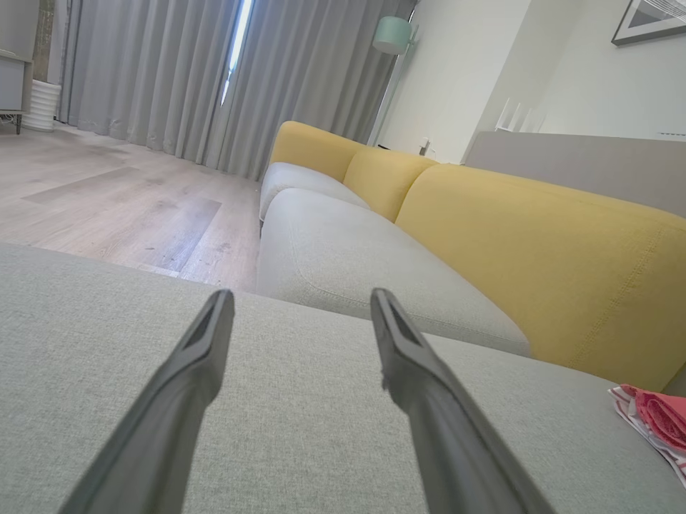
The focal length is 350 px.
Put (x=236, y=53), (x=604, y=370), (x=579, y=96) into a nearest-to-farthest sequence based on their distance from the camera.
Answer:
1. (x=604, y=370)
2. (x=579, y=96)
3. (x=236, y=53)

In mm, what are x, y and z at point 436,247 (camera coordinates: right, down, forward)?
(338, -34, 1331)

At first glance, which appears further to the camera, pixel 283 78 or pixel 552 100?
pixel 283 78

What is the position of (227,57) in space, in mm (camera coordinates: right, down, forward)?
(-1074, -1866, 3185)

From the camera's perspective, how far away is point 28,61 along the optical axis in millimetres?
2017

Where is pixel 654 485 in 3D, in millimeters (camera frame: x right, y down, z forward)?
(296, 217, 339)

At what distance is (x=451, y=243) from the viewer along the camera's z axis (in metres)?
1.255

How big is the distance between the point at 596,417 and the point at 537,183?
0.822m

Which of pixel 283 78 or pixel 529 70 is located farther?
pixel 283 78

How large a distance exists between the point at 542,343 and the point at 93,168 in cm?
242.4

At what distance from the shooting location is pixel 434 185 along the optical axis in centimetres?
152.7

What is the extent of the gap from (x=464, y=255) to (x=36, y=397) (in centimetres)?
114.1

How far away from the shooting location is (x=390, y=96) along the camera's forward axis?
3.387 metres

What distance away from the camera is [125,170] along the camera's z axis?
86.15 inches

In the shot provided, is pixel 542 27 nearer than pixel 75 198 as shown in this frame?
No

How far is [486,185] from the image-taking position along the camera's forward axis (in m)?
1.224

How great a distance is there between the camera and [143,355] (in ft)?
0.806

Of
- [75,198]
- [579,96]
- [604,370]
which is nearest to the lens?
[604,370]

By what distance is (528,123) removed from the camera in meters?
1.906

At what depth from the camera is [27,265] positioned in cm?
31.3

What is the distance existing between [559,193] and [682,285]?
34.4 centimetres

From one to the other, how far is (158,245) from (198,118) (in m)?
2.456
